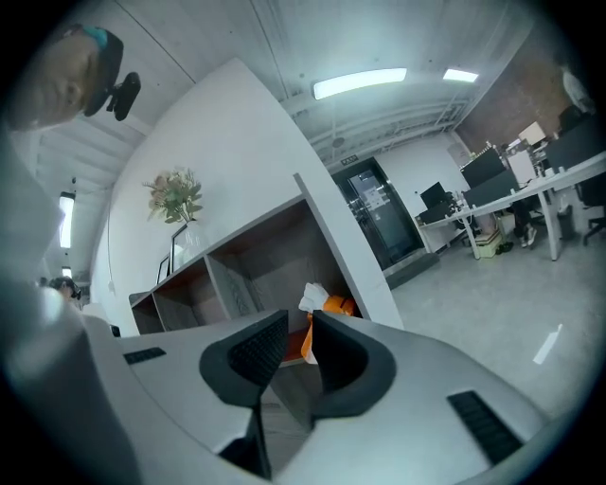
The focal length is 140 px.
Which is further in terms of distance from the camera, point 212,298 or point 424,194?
point 424,194

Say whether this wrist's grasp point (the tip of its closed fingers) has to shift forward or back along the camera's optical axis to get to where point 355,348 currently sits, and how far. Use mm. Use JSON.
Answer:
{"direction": "back", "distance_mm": 49}

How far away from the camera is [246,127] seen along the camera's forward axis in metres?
0.469

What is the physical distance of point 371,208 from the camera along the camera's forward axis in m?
3.171

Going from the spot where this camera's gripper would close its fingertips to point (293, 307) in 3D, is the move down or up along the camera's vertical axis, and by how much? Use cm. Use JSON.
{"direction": "down", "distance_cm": 13.5}

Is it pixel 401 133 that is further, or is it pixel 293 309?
pixel 401 133

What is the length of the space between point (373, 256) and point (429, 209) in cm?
311.9

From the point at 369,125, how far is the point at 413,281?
308.6 cm

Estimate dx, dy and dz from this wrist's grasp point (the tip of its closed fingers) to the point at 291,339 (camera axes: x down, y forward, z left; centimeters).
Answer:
(20.8, 22.4, 2.5)

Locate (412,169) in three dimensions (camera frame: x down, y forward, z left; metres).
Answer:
(-1.811, 2.901, -2.770)

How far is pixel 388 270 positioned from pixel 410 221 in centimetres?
130.6

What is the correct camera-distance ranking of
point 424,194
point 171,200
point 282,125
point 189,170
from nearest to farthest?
1. point 171,200
2. point 189,170
3. point 282,125
4. point 424,194

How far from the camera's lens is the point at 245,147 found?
18.00 inches

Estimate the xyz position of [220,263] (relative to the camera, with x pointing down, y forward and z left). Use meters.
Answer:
(0.057, 0.317, 0.202)

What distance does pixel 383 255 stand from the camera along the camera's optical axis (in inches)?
119.00

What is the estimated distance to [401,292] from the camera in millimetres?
2288

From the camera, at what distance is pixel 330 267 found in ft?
1.199

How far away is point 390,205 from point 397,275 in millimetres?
1643

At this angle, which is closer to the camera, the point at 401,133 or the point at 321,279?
the point at 321,279

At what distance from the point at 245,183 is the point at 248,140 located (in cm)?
18.8

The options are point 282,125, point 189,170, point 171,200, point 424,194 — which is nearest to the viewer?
point 171,200

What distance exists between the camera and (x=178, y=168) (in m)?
0.340

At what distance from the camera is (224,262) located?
33.6cm

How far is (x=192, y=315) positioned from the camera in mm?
433

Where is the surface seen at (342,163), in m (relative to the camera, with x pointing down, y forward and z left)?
(-1.495, 2.537, -0.756)

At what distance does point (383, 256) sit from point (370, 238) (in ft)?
1.653

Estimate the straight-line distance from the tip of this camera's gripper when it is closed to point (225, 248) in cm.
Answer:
27.1
